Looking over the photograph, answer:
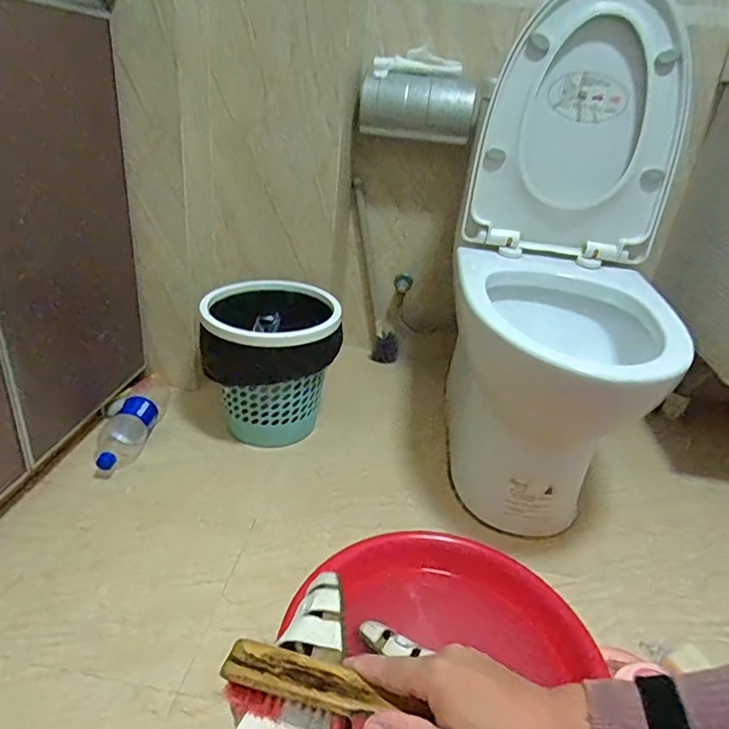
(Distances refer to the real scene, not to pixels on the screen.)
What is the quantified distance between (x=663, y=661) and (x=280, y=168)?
106.4cm

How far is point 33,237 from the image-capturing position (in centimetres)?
98.6

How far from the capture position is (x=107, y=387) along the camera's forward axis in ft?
3.713

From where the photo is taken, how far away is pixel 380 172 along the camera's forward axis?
1210 millimetres

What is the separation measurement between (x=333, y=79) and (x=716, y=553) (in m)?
1.125

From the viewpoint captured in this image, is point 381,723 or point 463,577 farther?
point 463,577

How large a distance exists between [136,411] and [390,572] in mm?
617

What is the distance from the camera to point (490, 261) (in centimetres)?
103.0

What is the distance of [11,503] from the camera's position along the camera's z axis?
850 mm

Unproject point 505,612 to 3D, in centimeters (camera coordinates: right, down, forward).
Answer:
(18.2, 32.1, 67.9)

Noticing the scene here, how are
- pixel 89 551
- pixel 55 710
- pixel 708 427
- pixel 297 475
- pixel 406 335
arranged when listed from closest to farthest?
1. pixel 55 710
2. pixel 89 551
3. pixel 297 475
4. pixel 708 427
5. pixel 406 335

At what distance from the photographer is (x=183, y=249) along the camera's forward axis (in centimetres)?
111.1

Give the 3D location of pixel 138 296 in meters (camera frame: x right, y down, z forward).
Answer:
(-0.482, -0.145, 1.120)

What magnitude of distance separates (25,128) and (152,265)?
31.5 cm

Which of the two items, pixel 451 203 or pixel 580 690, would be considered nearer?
pixel 580 690

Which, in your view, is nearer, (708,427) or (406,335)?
(708,427)

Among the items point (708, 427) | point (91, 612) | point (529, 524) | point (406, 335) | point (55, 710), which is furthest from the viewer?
point (406, 335)

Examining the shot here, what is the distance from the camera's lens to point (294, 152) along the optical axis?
108.2 centimetres

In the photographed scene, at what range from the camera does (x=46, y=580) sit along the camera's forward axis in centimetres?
75.4

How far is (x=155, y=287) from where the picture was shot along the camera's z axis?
1.127 meters

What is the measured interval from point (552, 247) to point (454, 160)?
0.957ft

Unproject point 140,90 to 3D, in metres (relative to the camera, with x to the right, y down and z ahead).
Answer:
(-0.396, -0.484, 0.928)

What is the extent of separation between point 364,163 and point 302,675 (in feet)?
3.514
